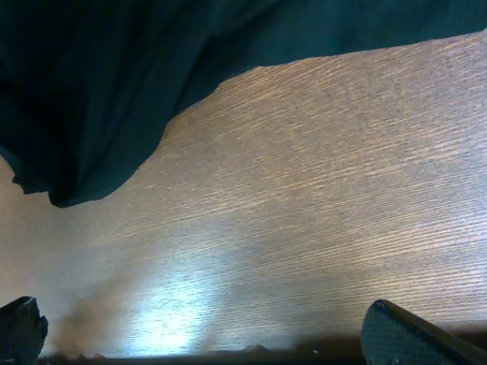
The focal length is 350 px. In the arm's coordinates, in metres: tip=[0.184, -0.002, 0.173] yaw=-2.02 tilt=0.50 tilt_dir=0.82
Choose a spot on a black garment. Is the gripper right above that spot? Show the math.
Black garment: at (73, 71)
Where the gripper would land: (321, 173)
Error right in the picture ≈ -0.223 m
Error up in the picture ≈ 0.073 m
Picture right, in the arm's axes = (cos(yaw), sin(yaw)) = (cos(-2.02), sin(-2.02)) = (-0.434, -0.901)
Picture up, in the arm's axes = (-sin(yaw), cos(yaw)) = (0.901, -0.434)
Move = error right · picture right + error up · picture up = -0.223 · (-0.434, -0.901) + 0.073 · (0.901, -0.434) = (0.163, 0.169) m
New position = tip + move = (0.184, -0.002) + (0.163, 0.169) = (0.347, 0.167) m
Length of the move = √(0.163² + 0.169²) = 0.235 m
Lined up (within 0.02 m)? 0.235 ≥ 0.02, so no
